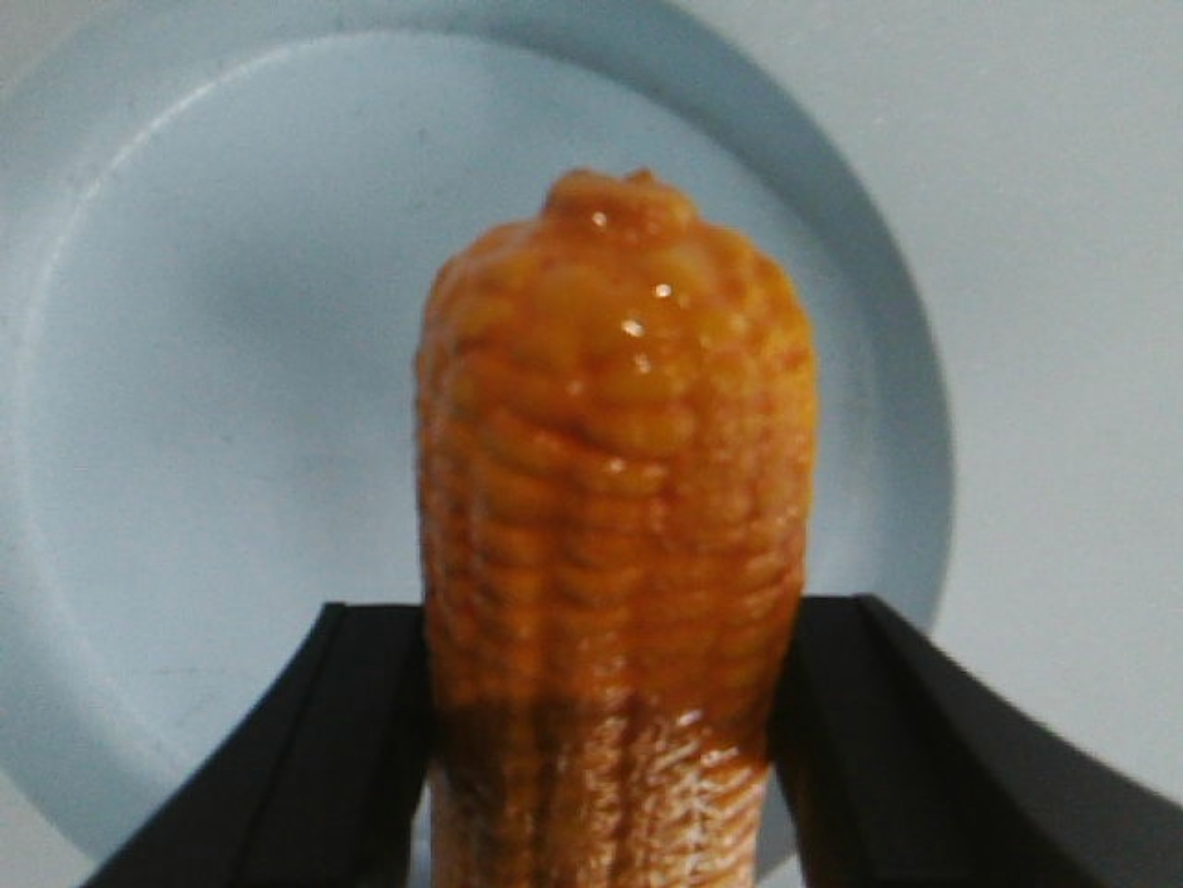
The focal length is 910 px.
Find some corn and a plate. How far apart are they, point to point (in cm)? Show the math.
Corn: at (610, 461), depth ≈ 8.6 cm
Plate: at (222, 370), depth ≈ 16.9 cm
Offset across the image ≈ 7.1 cm
Depth offset = 16.9 - 8.6 = 8.3 cm
Straight-line distance = √(offset across the image² + depth offset²) = √(7.1² + 8.3²) = 10.9 cm
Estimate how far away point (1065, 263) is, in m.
0.163
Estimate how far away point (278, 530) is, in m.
0.173
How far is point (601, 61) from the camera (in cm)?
15.9
